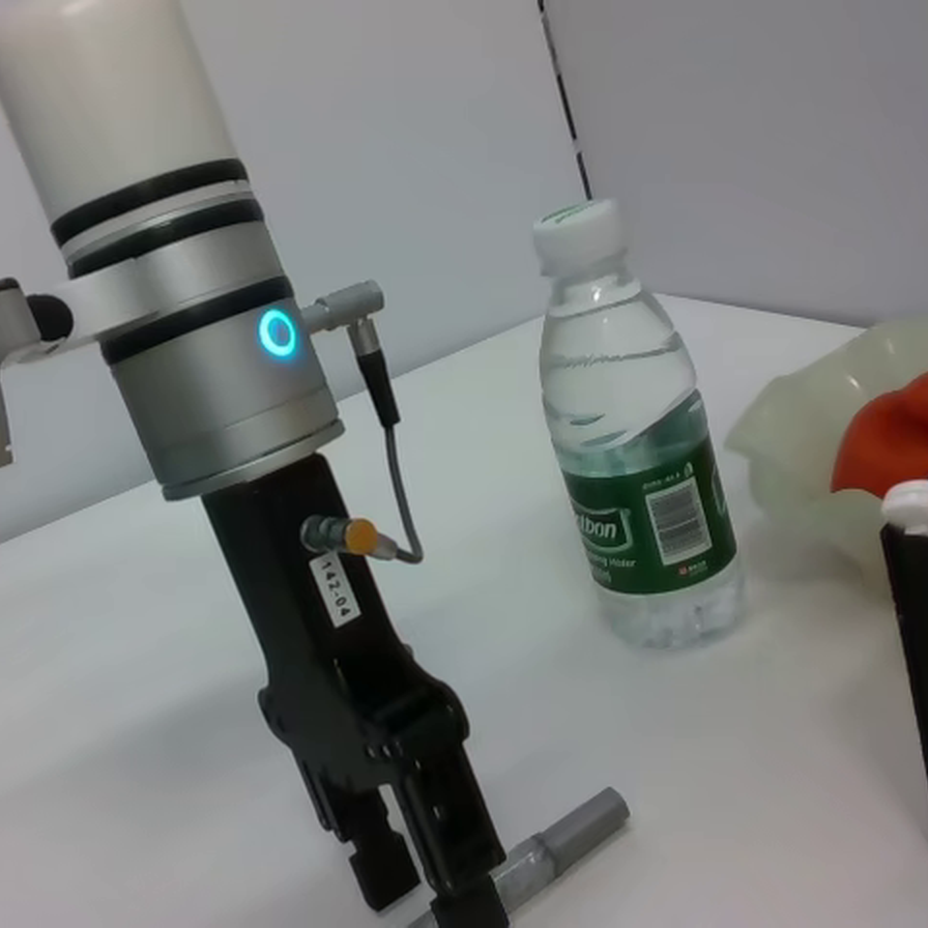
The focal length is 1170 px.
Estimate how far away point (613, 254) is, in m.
0.432
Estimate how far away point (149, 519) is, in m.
0.847
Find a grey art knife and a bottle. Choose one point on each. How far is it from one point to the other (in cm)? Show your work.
Grey art knife: pixel (579, 826), depth ≈ 38.2 cm
Bottle: pixel (637, 486), depth ≈ 44.7 cm
Difference in the image plane ≈ 11.4 cm
Depth difference = 44.7 - 38.2 = 6.5 cm
Distance = √(difference in the image plane² + depth difference²) = √(11.4² + 6.5²) = 13.1 cm
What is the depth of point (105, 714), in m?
0.587
